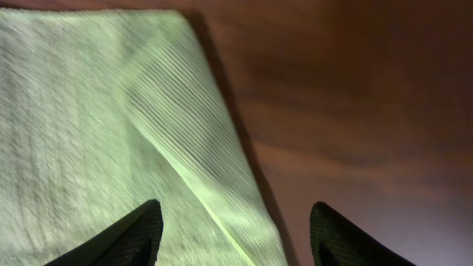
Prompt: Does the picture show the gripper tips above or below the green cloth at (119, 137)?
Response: The gripper tips appear below the green cloth at (119, 137) in the picture.

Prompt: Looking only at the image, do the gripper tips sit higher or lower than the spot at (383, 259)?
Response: In the image, the gripper tips appear higher than the spot at (383, 259).

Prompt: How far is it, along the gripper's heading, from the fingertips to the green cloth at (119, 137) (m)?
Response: About 0.064m along the axis.

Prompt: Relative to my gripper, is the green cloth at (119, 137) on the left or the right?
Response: Left!

